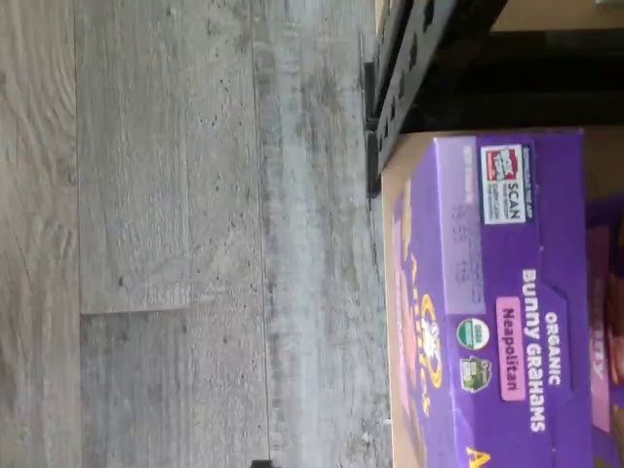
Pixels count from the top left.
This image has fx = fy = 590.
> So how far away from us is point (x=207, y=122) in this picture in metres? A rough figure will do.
0.47
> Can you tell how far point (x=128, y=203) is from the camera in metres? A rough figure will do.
0.46
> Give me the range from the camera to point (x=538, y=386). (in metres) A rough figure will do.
0.18
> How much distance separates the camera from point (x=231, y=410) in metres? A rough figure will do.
0.45
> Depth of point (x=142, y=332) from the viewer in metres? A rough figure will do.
0.45
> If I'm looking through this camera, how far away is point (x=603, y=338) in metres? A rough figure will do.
0.30
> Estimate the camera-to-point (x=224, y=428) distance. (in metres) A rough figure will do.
0.45
